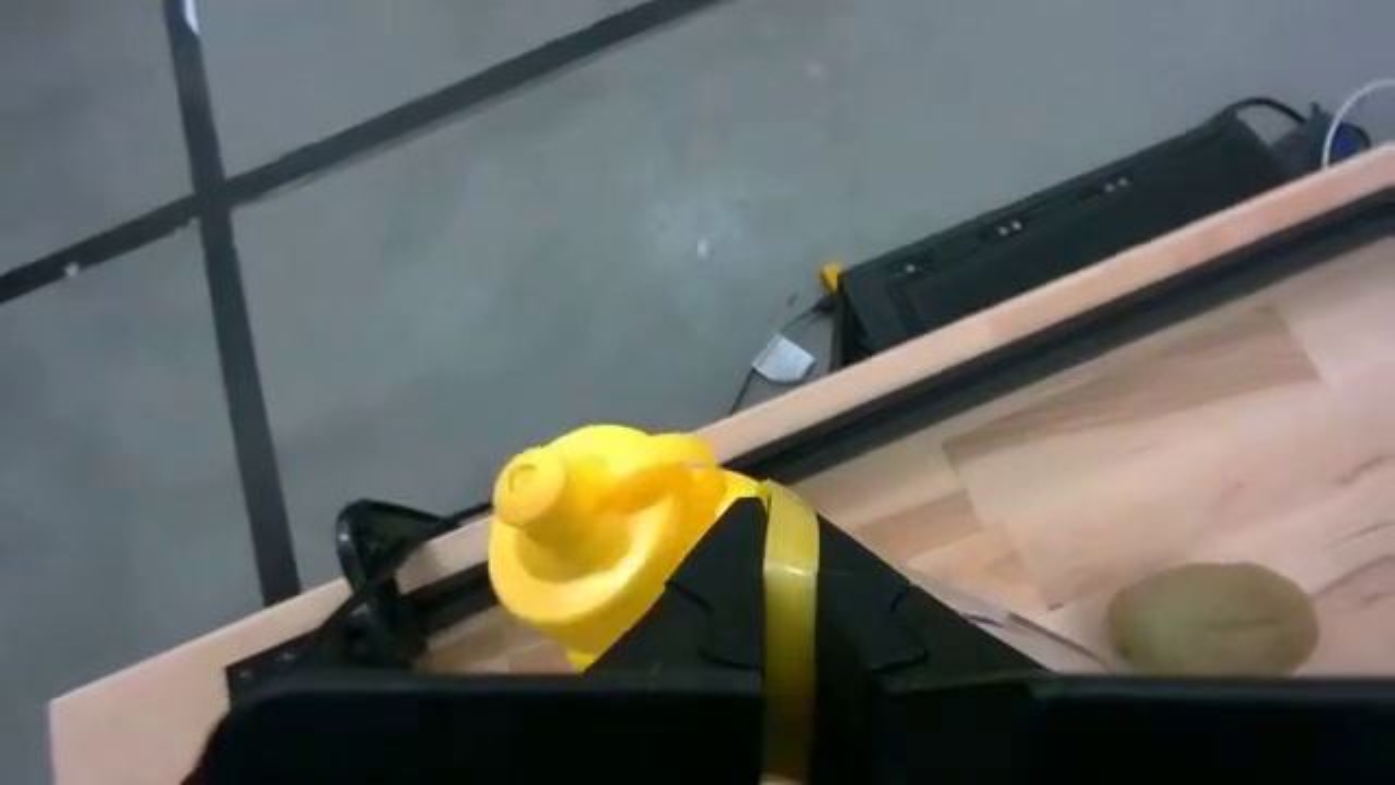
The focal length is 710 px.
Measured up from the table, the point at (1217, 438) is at 0.0 cm.
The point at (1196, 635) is 4.3 cm above the table.
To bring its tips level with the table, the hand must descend 23.3 cm.
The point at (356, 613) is 2.7 cm above the table.
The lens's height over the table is 34.5 cm.
